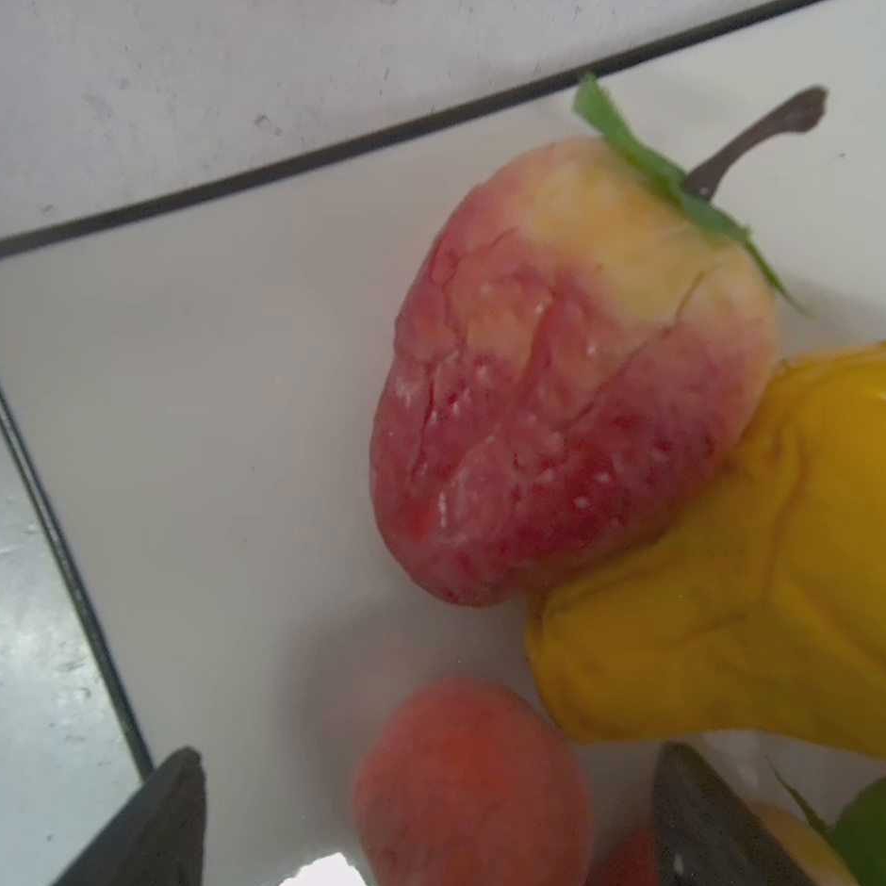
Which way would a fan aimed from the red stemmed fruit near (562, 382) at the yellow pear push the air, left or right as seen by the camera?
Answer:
right
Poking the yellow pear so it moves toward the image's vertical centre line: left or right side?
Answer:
right
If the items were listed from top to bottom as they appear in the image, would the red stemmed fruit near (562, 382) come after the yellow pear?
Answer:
no
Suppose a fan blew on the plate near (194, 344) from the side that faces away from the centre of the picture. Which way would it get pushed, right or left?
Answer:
right
